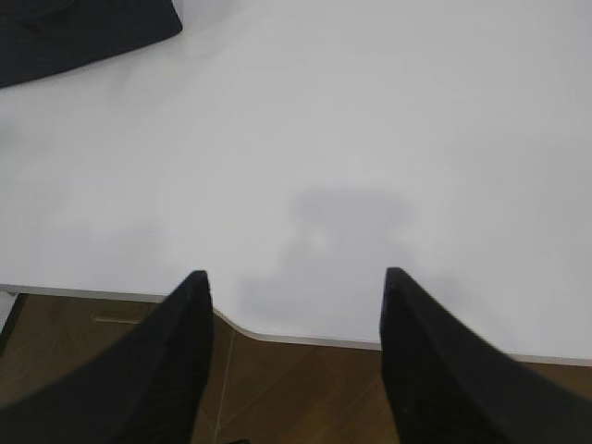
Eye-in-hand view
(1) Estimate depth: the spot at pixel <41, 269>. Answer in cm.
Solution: 37.0 cm
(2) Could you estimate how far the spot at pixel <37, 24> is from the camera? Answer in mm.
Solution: 442 mm
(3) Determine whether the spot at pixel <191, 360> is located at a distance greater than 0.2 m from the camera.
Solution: No
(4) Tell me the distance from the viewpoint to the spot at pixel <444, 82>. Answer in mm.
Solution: 490 mm
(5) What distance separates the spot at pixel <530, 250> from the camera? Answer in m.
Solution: 0.377 m
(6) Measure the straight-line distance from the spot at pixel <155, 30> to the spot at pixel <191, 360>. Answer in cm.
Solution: 49.9 cm
